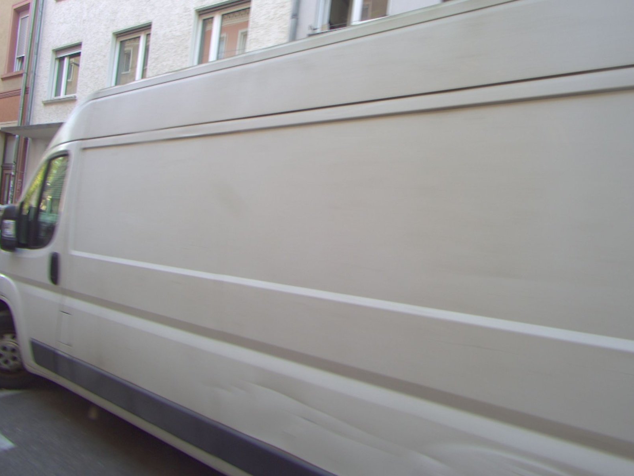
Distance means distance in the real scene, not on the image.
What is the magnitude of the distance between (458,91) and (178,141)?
61.3 inches

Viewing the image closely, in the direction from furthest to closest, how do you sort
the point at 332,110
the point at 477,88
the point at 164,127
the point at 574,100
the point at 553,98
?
1. the point at 164,127
2. the point at 332,110
3. the point at 574,100
4. the point at 477,88
5. the point at 553,98

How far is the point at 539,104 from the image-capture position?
1069mm

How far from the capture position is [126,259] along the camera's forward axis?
7.52 feet

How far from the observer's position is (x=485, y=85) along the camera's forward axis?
1.09 meters

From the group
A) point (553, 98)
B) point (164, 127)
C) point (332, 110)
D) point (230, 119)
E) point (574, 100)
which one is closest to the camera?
point (553, 98)

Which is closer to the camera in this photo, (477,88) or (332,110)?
(477,88)

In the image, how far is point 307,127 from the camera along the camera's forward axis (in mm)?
1538

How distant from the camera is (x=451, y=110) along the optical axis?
114 centimetres

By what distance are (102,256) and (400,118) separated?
203 centimetres

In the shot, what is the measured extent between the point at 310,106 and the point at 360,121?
1.10 feet

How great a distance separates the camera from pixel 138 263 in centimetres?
221

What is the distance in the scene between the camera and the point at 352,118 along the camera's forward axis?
4.42 ft

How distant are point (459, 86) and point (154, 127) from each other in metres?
1.76

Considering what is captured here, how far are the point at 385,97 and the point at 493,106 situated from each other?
0.38 m

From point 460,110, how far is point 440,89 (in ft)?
0.28

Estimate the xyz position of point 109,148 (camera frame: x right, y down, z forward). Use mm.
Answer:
(-1304, -544, 2475)

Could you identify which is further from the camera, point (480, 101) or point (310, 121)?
point (310, 121)

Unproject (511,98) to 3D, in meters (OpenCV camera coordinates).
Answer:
(0.63, -0.43, 1.28)

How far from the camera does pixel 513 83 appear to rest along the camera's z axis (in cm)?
107

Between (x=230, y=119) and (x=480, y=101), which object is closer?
(x=480, y=101)

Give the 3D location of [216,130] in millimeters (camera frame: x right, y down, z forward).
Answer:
(-507, -519, 1982)

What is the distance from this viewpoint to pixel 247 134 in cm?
183
